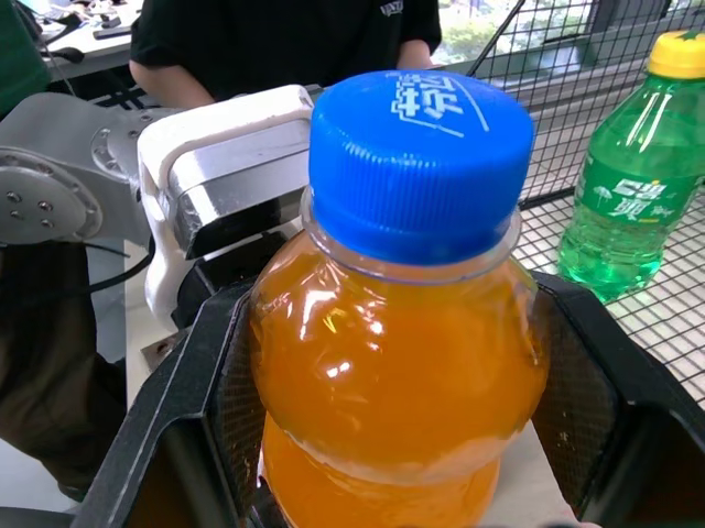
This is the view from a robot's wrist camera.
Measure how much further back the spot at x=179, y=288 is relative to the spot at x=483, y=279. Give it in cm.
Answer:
8.1
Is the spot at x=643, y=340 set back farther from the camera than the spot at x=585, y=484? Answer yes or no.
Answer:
Yes
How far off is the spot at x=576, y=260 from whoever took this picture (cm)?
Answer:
28.3
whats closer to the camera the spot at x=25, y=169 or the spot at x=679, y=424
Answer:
spot at x=679, y=424
